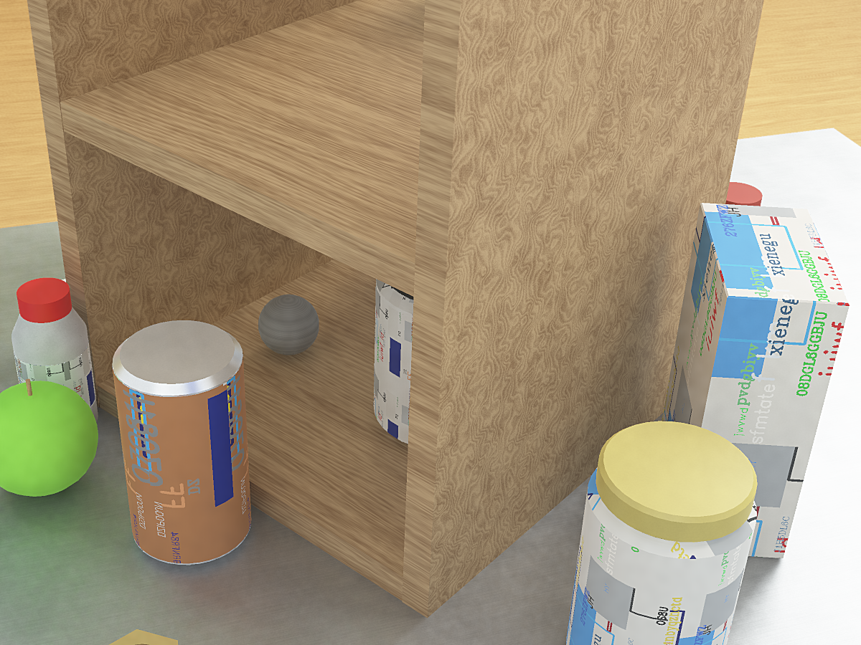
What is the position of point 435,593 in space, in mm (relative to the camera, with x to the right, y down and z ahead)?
(2, 142, 656)

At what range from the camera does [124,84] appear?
711mm

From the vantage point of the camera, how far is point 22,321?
0.74 m

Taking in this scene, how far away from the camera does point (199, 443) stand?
0.64 metres

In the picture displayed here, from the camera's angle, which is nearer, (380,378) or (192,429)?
(192,429)

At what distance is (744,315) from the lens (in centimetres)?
62.2

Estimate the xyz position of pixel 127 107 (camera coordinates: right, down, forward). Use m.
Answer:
(-0.165, -0.118, 0.685)

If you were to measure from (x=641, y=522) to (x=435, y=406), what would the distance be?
10.9 cm

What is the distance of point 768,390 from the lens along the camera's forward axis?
0.65 m

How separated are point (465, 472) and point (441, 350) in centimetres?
9.1

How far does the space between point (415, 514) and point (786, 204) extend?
0.58m

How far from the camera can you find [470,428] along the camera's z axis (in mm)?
617

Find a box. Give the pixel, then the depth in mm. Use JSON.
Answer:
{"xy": [758, 348], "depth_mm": 632}

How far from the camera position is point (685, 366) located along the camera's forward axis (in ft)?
2.35

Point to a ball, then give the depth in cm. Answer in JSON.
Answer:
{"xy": [288, 325], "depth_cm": 80.2}

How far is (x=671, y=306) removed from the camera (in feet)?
2.50

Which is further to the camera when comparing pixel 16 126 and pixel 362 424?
pixel 16 126

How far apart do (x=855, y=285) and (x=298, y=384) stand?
45.0 centimetres

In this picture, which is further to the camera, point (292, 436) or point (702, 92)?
point (292, 436)
